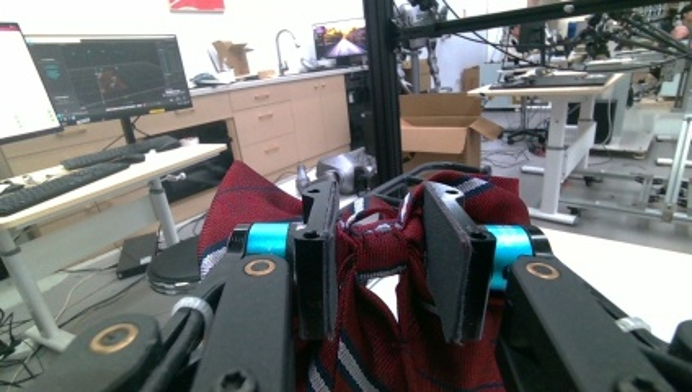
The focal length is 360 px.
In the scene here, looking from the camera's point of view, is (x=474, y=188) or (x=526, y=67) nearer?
(x=474, y=188)

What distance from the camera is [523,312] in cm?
6.2

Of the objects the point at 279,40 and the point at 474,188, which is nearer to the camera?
the point at 474,188

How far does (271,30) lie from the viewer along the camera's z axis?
316.6cm

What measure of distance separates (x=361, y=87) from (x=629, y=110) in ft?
7.657

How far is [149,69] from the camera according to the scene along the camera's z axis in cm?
152.8

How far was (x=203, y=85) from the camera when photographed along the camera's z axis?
2584 millimetres

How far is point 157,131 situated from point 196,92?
37.4 centimetres

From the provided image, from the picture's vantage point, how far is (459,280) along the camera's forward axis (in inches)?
2.92

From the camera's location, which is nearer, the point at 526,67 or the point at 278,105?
the point at 526,67

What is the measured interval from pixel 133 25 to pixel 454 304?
2.925 m

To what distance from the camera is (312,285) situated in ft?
0.248

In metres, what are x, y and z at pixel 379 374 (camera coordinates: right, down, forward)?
(0.009, 0.047, 0.093)

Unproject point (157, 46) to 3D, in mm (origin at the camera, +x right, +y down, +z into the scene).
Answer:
(-822, -651, 1531)

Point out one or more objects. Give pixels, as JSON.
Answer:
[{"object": "dark red striped tie", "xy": [384, 327]}]

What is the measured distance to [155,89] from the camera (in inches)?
61.37

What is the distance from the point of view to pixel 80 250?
4.745ft

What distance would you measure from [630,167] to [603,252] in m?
2.520
